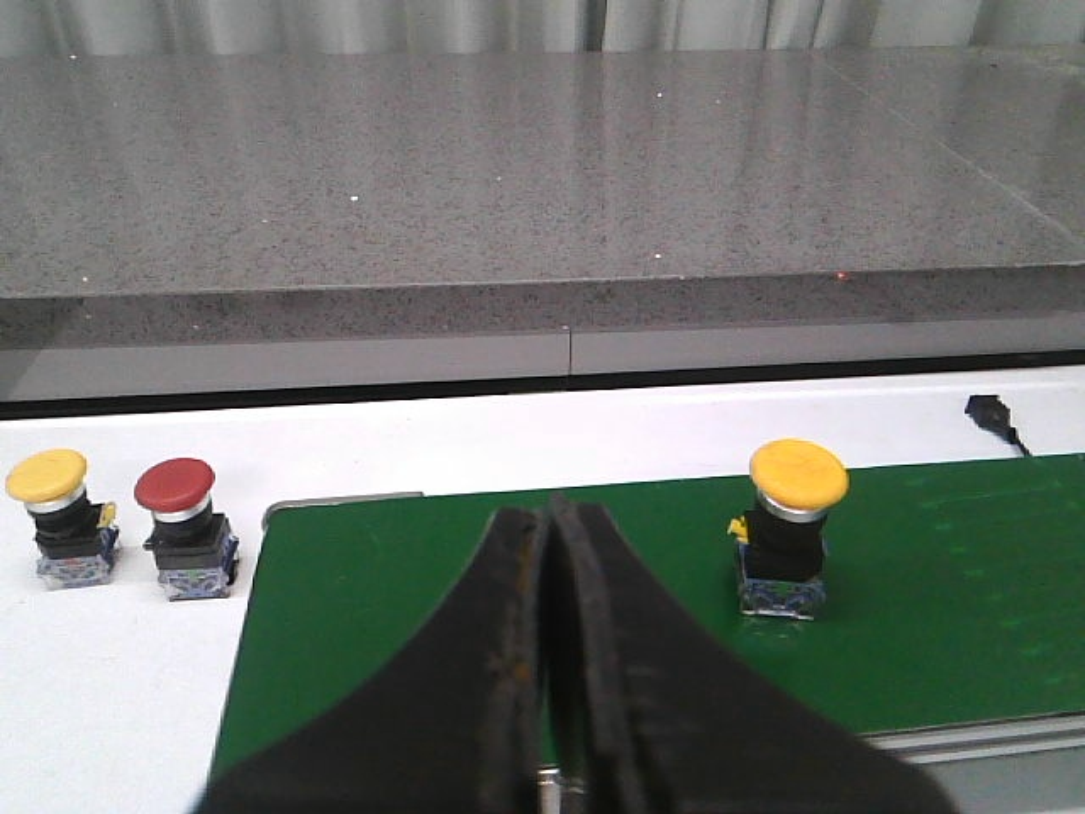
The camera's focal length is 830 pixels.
If you measured from the camera, would the red button at (175, 484) or the round yellow plastic push button at (797, 473) be closer? round yellow plastic push button
Can you tell me which is farther away, the smooth green conveyor belt at (951, 623) or the small black connector at (985, 411)? small black connector
Quick check: width of the round yellow plastic push button at (797, 473), in metres? 0.039
